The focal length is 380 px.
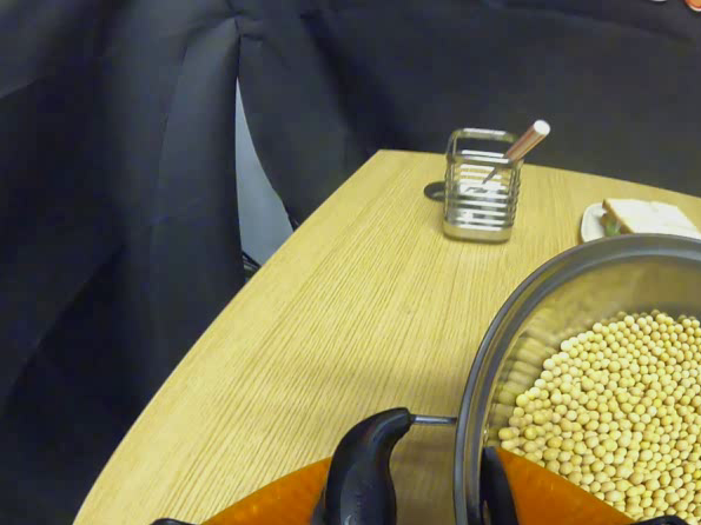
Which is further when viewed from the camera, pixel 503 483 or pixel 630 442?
pixel 630 442

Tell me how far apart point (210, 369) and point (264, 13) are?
758mm

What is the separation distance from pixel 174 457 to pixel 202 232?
1.922ft

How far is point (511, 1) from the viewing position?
43.9 cm

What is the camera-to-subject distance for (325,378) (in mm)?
269

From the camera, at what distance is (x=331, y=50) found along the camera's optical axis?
0.654 metres

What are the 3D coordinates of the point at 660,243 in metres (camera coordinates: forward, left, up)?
(0.166, -0.179, 0.016)

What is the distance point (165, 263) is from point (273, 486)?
67.9 cm

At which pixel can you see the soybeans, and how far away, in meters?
(662, 425), 0.135 meters

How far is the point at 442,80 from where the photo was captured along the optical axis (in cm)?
60.6

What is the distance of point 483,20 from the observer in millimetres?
488

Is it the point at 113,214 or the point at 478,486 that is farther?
the point at 113,214

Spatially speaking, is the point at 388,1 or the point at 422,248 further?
the point at 388,1

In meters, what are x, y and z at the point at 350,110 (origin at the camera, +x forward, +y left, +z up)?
(0.743, 0.010, 0.367)

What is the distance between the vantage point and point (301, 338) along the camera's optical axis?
306mm

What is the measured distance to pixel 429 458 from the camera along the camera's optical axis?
0.666ft

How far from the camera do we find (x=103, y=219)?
1.836 ft

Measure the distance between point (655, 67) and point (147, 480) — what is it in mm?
858
